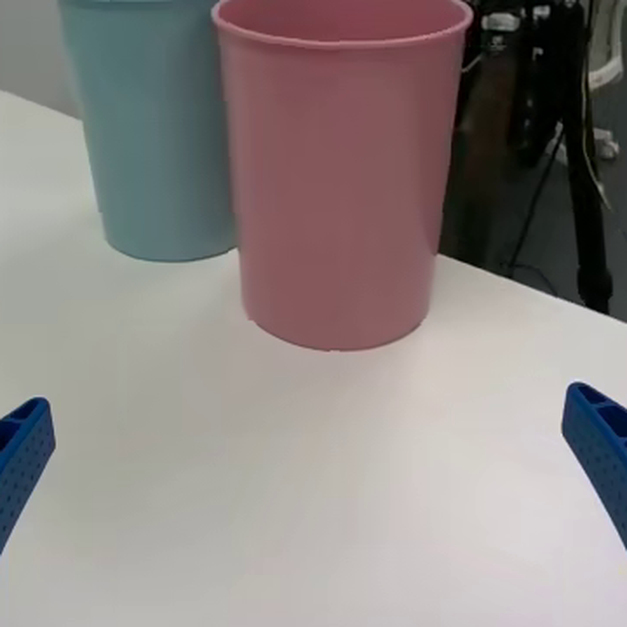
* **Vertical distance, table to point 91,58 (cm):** 17
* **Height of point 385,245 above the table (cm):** 8
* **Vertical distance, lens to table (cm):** 32
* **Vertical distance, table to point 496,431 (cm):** 0
